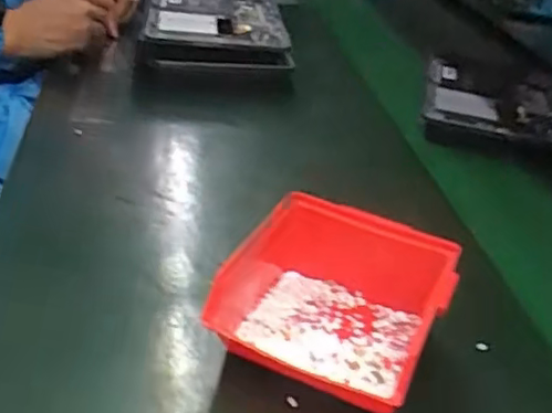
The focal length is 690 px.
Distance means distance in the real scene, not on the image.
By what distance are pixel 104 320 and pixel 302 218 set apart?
150 mm

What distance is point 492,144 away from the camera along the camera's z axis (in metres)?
0.787

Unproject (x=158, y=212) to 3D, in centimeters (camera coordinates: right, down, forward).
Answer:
(-9.6, 0.5, 56.2)

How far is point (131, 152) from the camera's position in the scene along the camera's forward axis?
0.676 meters

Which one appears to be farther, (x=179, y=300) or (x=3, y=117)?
(x=3, y=117)

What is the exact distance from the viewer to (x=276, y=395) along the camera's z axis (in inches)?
16.15

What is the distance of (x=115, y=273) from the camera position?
1.610 ft

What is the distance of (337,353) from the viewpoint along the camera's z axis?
16.96 inches

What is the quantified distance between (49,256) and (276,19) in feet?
1.721

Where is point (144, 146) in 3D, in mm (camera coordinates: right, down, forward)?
(-132, -60, 685)

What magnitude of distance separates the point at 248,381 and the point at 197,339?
43mm

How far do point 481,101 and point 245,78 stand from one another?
0.291 m

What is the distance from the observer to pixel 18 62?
81.0 centimetres

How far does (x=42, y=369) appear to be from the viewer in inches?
16.31

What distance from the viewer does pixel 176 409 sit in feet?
1.271

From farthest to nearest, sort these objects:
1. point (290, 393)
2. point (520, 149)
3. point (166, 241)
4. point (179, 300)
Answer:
point (520, 149)
point (166, 241)
point (179, 300)
point (290, 393)

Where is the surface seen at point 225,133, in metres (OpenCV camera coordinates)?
(-0.055, -0.080, 0.743)

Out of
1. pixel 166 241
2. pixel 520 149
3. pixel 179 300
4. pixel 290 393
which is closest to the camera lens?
pixel 290 393

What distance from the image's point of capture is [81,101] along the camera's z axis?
2.712ft

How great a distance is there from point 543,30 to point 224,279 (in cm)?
145.1

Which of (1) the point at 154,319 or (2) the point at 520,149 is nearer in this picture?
(1) the point at 154,319

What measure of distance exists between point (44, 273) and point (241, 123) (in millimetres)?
334

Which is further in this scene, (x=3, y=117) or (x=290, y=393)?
(x=3, y=117)
